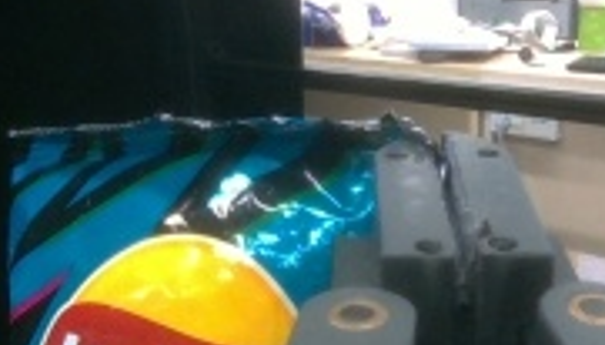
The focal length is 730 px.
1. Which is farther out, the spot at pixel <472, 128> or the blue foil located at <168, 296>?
spot at pixel <472, 128>
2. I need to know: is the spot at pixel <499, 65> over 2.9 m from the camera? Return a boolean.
false
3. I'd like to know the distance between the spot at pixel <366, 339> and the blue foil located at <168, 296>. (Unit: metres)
0.07
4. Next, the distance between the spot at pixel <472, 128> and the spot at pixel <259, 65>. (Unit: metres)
0.52
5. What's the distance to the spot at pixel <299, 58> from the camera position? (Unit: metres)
1.42
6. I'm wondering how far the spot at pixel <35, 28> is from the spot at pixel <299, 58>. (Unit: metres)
0.49
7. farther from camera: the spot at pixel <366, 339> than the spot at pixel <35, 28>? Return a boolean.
false
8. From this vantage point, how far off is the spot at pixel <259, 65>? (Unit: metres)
1.45
